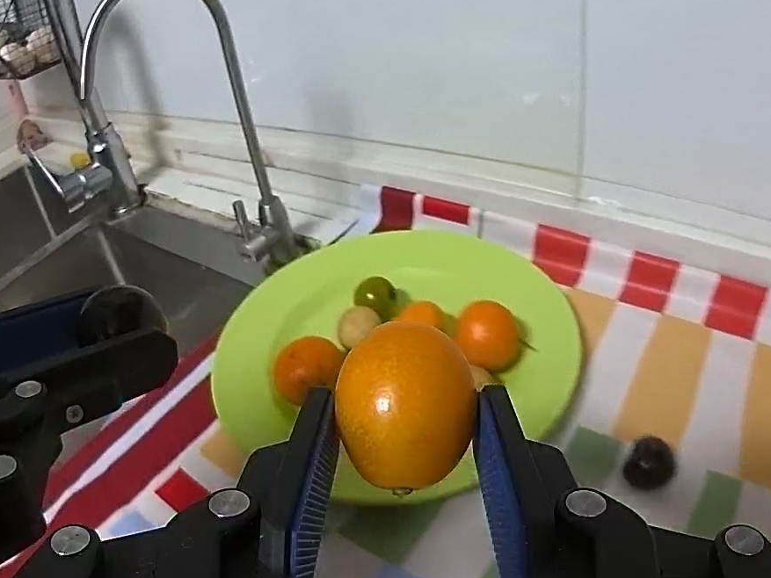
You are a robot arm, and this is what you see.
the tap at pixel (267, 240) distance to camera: 0.42 metres
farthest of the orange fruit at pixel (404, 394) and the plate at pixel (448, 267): the plate
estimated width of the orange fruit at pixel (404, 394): 0.03 metres
